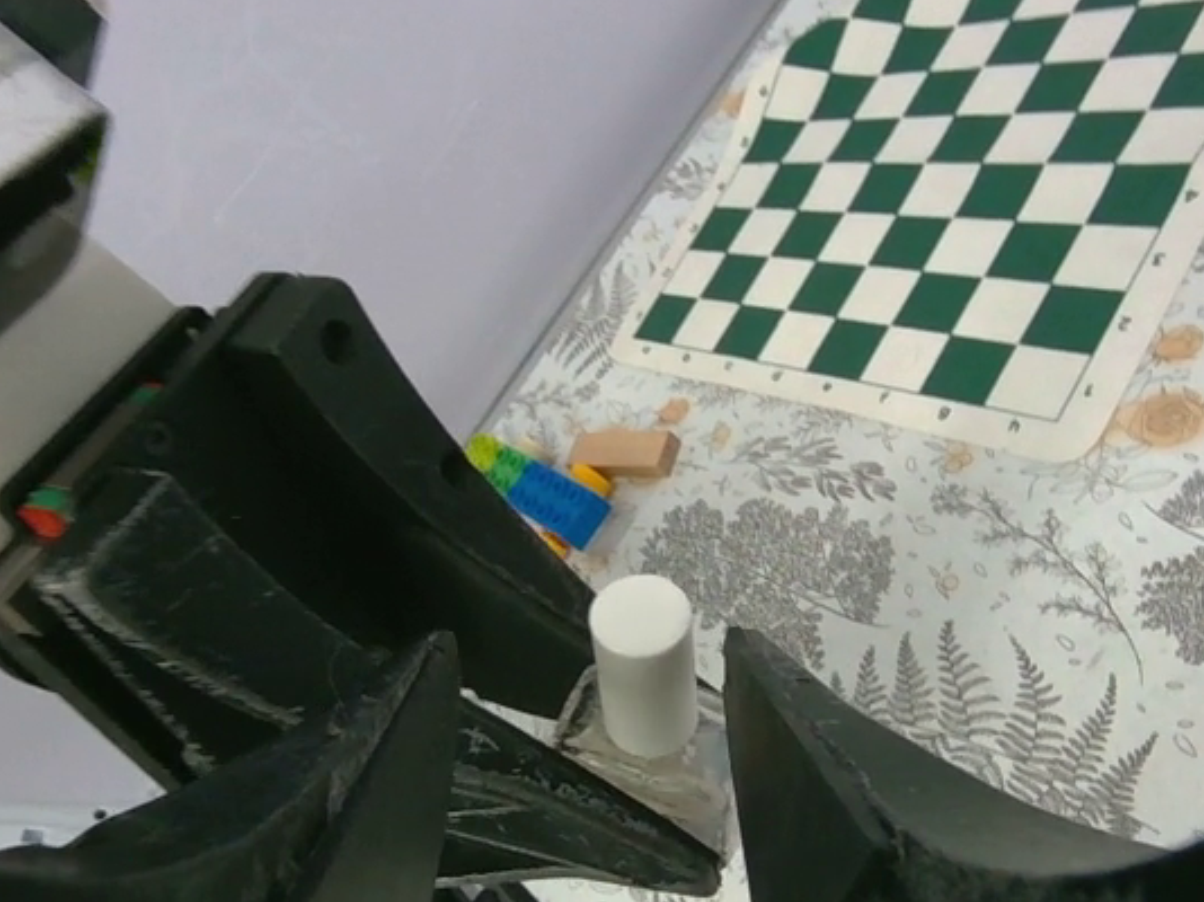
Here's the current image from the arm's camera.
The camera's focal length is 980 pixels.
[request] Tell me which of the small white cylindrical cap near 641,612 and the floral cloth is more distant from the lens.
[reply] The floral cloth.
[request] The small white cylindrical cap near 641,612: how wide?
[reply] 1.5 cm.
